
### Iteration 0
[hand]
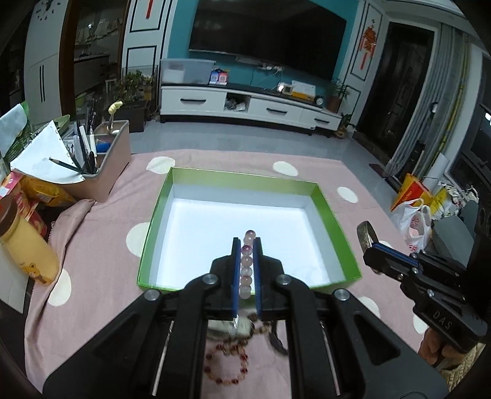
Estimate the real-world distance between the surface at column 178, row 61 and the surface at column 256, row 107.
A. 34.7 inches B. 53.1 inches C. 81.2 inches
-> A
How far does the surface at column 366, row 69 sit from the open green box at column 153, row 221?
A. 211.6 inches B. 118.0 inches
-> B
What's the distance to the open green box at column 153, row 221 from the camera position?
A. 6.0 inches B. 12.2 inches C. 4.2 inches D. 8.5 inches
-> D

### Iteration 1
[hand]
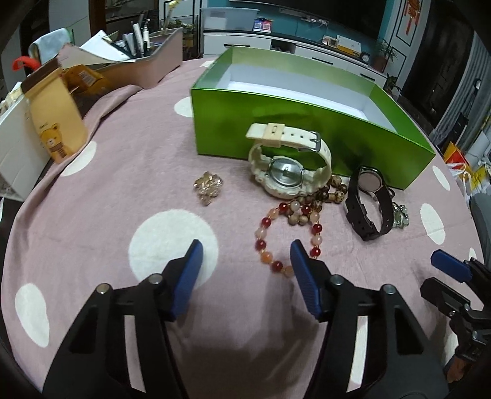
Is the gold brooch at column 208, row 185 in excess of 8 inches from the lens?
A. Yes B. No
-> B
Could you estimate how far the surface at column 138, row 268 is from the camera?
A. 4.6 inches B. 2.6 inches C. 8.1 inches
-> A

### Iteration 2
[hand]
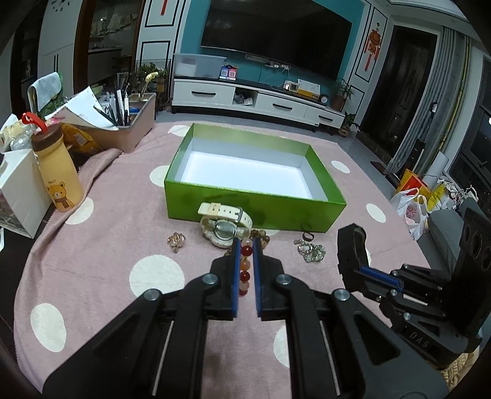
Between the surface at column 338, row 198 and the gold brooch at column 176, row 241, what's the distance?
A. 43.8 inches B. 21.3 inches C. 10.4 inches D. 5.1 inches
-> C
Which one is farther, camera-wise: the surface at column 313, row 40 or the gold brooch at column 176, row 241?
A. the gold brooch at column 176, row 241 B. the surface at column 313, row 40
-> B

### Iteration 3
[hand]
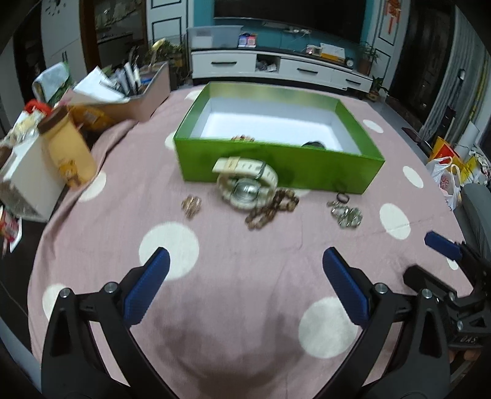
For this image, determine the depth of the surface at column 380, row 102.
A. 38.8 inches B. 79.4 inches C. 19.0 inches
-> B
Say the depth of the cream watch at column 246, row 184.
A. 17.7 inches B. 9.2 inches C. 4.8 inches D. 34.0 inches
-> B
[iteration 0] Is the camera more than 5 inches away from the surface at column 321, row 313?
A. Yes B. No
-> B
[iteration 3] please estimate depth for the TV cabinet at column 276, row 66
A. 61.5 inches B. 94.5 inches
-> A
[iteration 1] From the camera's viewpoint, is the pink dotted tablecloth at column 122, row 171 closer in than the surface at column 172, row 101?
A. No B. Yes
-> B
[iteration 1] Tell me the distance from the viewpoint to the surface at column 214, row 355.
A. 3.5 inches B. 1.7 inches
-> A
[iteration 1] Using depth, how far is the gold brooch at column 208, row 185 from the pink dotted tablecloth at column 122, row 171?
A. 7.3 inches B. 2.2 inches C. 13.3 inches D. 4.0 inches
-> D
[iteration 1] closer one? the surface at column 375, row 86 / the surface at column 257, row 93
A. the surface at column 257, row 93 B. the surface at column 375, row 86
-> A
